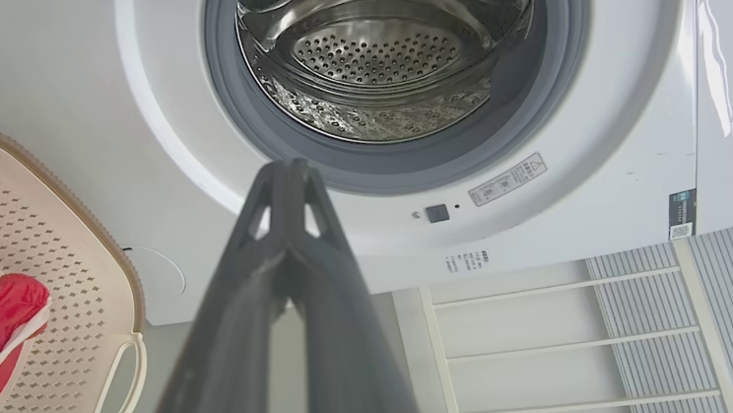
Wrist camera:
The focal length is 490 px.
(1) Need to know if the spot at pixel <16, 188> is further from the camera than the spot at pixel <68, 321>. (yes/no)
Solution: no
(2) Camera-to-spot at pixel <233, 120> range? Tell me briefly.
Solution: Estimated at 19.2 in.
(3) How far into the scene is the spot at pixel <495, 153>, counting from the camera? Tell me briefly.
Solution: About 19.9 in from the camera.
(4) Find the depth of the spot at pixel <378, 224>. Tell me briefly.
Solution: Estimated at 22.4 in.
